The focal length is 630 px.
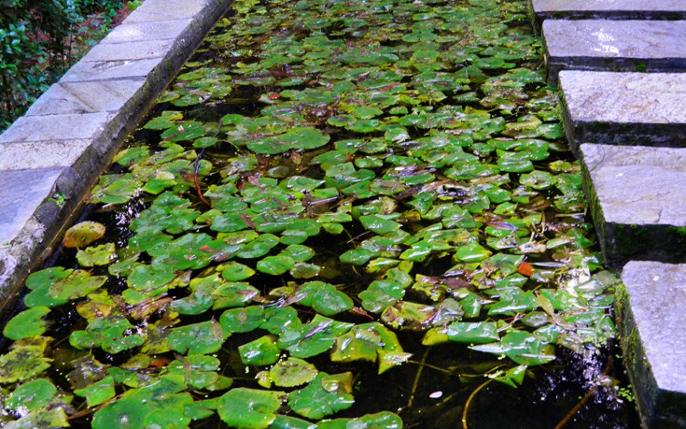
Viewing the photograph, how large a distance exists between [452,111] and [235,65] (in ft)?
4.73

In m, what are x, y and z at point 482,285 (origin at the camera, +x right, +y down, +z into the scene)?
(0.38, 0.20, 1.72)

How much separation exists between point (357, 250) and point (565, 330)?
65 centimetres

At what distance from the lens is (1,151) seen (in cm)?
245

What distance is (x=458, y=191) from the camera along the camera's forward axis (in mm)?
2191

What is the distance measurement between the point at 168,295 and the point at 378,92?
1612 millimetres

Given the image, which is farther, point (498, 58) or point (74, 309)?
point (498, 58)

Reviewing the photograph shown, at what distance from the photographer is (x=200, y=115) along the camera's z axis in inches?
119

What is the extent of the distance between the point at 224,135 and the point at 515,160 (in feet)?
4.15

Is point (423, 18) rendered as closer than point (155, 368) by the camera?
No

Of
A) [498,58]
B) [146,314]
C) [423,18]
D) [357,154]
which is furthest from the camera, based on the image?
[423,18]

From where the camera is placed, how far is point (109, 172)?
8.48ft

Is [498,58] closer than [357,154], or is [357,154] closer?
[357,154]

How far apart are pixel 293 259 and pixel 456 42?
2.18 metres

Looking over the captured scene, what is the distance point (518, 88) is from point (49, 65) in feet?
10.3

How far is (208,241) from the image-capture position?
2025 millimetres

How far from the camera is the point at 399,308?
168cm

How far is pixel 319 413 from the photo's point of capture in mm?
1389

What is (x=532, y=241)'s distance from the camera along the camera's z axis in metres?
1.90

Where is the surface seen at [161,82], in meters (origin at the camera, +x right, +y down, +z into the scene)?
(-0.97, -0.71, 3.36)

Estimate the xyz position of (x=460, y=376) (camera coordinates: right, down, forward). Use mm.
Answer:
(277, 381, 1477)

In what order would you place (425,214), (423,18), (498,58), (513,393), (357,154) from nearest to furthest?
(513,393), (425,214), (357,154), (498,58), (423,18)

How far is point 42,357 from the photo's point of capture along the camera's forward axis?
1.64 meters
